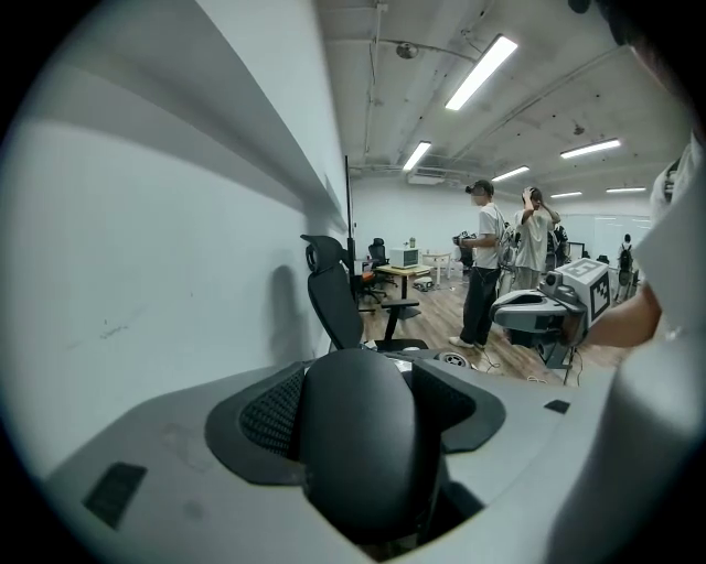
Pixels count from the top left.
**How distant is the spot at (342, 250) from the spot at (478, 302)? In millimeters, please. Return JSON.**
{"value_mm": 1407}

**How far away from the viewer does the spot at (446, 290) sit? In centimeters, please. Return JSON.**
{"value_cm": 339.3}

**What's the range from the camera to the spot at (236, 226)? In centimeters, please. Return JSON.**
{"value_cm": 41.3}

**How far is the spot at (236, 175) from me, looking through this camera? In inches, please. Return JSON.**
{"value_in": 15.2}

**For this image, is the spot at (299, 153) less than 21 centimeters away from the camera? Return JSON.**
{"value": false}

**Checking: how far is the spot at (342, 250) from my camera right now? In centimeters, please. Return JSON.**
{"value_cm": 93.0}

